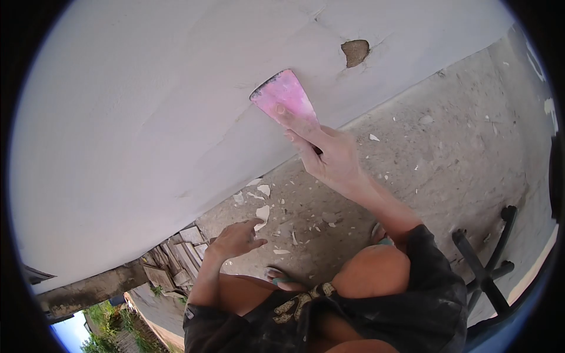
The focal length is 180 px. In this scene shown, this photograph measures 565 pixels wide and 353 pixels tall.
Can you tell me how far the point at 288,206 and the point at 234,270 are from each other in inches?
17.91

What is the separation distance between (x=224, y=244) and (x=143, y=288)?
215.8 cm

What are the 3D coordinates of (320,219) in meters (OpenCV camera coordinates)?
(0.105, 0.134, 0.567)

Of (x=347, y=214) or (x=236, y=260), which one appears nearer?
(x=347, y=214)

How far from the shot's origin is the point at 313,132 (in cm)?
18.2

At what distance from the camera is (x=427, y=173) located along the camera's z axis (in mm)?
426

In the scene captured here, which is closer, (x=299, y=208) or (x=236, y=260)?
(x=299, y=208)

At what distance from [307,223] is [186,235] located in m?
0.67

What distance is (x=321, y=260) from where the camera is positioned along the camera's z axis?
589 mm

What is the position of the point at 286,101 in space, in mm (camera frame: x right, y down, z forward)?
(-1, -77, 171)

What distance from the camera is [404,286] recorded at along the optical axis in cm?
16.7

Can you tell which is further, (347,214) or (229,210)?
(229,210)

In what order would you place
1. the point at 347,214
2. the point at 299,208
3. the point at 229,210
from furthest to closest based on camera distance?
the point at 229,210 > the point at 299,208 > the point at 347,214

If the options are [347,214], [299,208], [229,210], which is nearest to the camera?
[347,214]

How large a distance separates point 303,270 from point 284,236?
160 millimetres

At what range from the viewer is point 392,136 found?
0.46 meters

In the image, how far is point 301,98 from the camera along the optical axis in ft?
0.57

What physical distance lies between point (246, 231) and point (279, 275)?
37.7 centimetres

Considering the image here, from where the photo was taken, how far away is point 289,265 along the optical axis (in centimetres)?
63.4

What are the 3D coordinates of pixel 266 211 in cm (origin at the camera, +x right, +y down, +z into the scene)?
(-7.5, 12.0, 62.9)

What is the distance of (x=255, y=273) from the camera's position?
27.41 inches

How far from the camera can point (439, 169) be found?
40.6 cm

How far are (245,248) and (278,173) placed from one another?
0.30m
